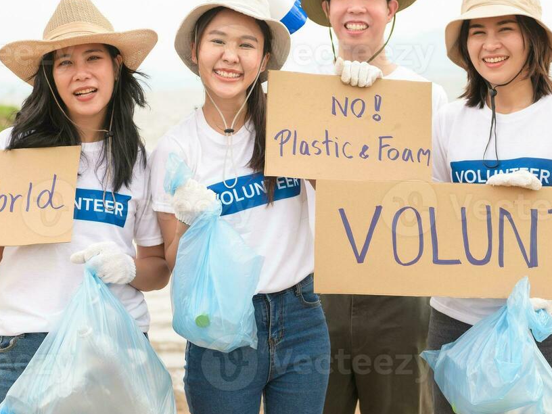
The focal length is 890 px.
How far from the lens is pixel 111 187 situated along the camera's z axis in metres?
2.63

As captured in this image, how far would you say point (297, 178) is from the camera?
108 inches

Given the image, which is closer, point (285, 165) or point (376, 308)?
point (285, 165)

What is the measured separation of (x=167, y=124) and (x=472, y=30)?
101 ft

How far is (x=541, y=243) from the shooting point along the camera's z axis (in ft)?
8.71

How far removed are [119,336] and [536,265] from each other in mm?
1235

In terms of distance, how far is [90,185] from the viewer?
2.63 m

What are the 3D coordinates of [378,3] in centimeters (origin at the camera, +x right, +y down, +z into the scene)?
(37, -72, 320)

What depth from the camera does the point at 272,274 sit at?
2.56 meters

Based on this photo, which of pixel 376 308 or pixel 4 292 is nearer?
pixel 4 292

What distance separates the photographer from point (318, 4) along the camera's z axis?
3409 mm

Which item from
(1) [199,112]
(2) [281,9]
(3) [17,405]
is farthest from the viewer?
(2) [281,9]

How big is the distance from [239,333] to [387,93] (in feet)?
3.02

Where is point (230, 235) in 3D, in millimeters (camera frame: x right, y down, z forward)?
(-125, 77, 2436)

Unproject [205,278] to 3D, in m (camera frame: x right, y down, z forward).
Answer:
(-0.19, 0.19, 2.39)

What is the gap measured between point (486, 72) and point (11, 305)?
1563 millimetres

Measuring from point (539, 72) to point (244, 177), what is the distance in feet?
3.14

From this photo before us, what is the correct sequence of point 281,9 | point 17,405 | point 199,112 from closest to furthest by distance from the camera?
1. point 17,405
2. point 199,112
3. point 281,9

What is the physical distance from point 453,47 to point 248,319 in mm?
1169

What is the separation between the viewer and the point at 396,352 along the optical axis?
10.3 ft

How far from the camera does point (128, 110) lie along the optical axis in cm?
275

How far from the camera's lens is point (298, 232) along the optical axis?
2.69m

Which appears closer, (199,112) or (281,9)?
(199,112)
